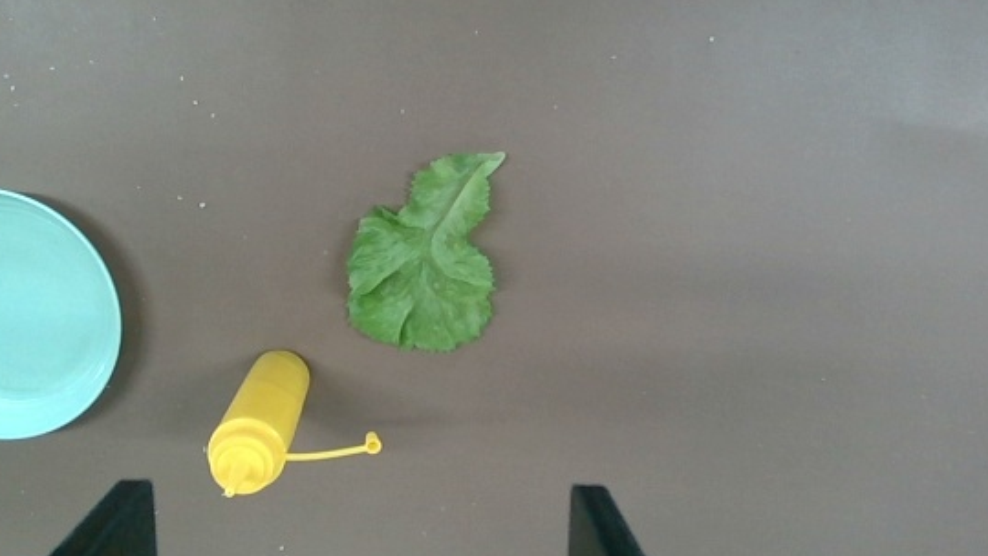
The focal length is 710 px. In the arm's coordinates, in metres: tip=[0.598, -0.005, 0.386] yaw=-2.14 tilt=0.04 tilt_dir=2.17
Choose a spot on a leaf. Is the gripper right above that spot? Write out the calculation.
Leaf: pixel (421, 282)
Going straight down, the gripper lands at: (404, 249)
Gap right in the picture ≈ 0.012 m
Gap up in the picture ≈ -0.027 m
Picture right, in the arm's axes = (cos(yaw), sin(yaw)) = (cos(-2.14), sin(-2.14)) = (-0.539, -0.842)
Picture up, in the arm's axes = (-sin(yaw), cos(yaw)) = (0.842, -0.539)
Move = gap right × picture right + gap up × picture up = 0.012 × (-0.539, -0.842) + (-0.027) × (0.842, -0.539) = (-0.029, 0.004) m
Target = tip + move = (0.598, -0.005) + (-0.029, 0.004) = (0.569, -0.001) m
Distance to move = √((-0.029)² + 0.004²) = 0.029 m
Lined up (within 0.02 m)? 0.029 ≥ 0.02, so no
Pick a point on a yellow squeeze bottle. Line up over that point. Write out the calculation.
Yellow squeeze bottle: pixel (251, 441)
Going straight down, the gripper lands at: (404, 249)
Gap right in the picture ≈ -0.090 m
Gap up in the picture ≈ -0.095 m
Picture right, in the arm's axes = (cos(yaw), sin(yaw)) = (cos(-2.14), sin(-2.14)) = (-0.539, -0.842)
Picture up, in the arm's axes = (-sin(yaw), cos(yaw)) = (0.842, -0.539)
Move = gap right × picture right + gap up × picture up = -0.090 × (-0.539, -0.842) + (-0.095) × (0.842, -0.539) = (-0.031, 0.127) m
Target = tip + move = (0.598, -0.005) + (-0.031, 0.127) = (0.567, 0.122) m
Distance to move = √((-0.031)² + 0.127²) = 0.131 m
Lined up already (within 0.02 m)? 0.131 ≥ 0.02, so no
